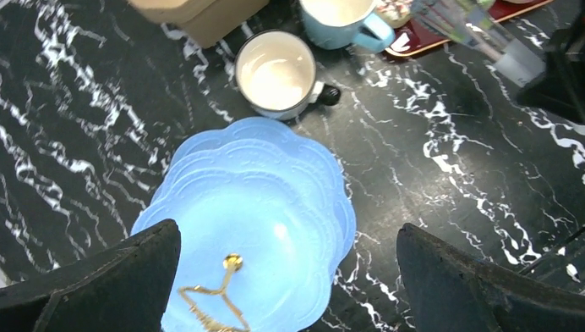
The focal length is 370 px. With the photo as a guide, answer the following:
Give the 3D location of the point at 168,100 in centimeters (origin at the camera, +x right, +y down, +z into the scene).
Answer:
(-16.6, -8.7, 49.3)

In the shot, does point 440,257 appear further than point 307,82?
No

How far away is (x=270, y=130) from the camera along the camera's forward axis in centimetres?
46.9

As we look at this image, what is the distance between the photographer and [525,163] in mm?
483

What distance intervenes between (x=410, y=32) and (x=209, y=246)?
14.70 inches

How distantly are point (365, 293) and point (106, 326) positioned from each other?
1.457 feet

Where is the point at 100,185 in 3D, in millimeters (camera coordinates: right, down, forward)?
(-261, 27, 494)

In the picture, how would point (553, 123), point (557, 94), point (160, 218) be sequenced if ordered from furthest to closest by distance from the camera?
point (553, 123)
point (557, 94)
point (160, 218)

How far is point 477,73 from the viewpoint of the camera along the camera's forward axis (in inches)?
19.06

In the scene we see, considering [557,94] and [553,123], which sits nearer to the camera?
[557,94]

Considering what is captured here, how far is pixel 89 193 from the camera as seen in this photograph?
494 mm

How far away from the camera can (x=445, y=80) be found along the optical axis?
0.48 m

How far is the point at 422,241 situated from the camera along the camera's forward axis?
11.9 centimetres

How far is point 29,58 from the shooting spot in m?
0.50

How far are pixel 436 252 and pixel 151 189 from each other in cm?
45.0

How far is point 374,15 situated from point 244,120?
194mm

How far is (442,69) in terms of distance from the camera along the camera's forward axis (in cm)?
48.5

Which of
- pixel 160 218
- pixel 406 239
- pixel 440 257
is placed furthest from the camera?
pixel 160 218

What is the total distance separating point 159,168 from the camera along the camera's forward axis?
49.3 cm

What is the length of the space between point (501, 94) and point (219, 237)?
0.42 metres

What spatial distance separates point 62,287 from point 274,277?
8.60 inches

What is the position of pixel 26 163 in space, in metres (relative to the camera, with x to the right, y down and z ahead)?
(-0.364, -0.004, 0.496)

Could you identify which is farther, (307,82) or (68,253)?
(68,253)
